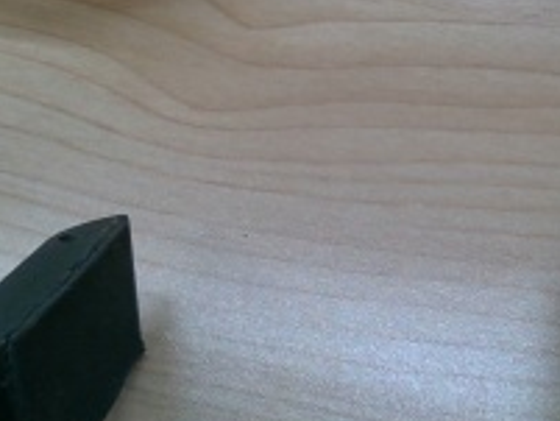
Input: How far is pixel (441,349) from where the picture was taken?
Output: 0.102 metres
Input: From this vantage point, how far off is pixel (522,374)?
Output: 0.099 metres
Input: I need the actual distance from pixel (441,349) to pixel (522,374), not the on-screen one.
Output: 0.014 metres
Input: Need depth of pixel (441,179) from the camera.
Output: 0.118 metres
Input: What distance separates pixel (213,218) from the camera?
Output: 0.116 metres
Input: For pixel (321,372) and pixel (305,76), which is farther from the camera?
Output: Pixel (305,76)
